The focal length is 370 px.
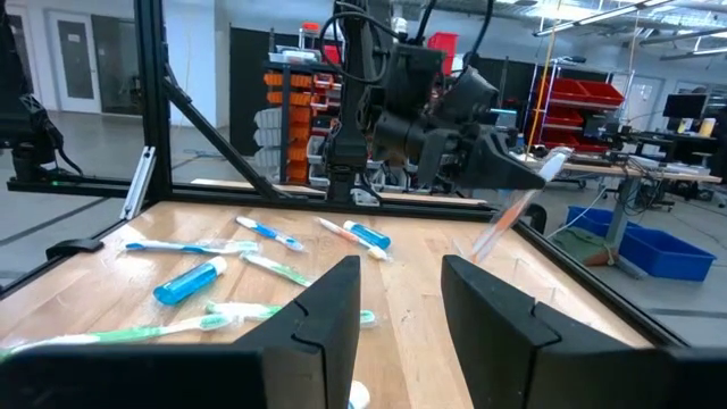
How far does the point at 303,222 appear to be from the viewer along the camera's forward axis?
69.1cm

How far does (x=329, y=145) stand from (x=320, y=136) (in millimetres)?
1733

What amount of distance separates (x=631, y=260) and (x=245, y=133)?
3.958 metres

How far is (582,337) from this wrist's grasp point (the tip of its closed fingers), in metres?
0.055

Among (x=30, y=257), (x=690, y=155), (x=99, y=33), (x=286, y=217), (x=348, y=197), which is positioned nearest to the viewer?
(x=286, y=217)

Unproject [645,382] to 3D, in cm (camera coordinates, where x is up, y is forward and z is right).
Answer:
(-1.8, 3.8, 2.9)

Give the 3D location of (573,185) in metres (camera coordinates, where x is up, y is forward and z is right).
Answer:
(0.255, 4.517, 2.573)

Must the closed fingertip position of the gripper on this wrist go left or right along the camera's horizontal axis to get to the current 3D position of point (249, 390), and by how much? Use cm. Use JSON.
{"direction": "left", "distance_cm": 2.2}

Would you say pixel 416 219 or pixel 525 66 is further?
pixel 525 66

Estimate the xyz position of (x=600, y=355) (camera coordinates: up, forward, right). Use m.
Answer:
(-0.018, 0.045, 0.029)

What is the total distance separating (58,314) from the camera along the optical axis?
1.217ft

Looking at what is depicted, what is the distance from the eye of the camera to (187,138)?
4.193 meters

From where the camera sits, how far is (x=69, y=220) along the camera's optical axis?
101.84 inches

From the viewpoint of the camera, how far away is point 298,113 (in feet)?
8.562

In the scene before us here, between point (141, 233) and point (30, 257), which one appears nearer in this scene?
point (141, 233)

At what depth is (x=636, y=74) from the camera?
15.866 feet

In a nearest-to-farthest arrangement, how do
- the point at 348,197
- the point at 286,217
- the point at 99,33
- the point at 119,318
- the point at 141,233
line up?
the point at 119,318, the point at 141,233, the point at 286,217, the point at 348,197, the point at 99,33

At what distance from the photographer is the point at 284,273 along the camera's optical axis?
49.2 centimetres

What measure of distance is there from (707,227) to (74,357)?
191.27 inches

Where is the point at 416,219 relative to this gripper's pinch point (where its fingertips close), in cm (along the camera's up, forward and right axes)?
(-1.0, 65.6, 9.5)

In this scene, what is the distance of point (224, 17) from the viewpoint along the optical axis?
14.377 feet

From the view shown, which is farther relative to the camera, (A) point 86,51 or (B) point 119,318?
(A) point 86,51

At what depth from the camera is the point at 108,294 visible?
1.350 ft

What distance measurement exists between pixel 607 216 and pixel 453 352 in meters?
3.236

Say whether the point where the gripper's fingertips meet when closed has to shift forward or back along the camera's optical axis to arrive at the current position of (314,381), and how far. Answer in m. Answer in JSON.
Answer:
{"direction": "back", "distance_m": 0.057}

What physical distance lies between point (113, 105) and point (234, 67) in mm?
1893

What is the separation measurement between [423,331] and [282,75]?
8.353 feet
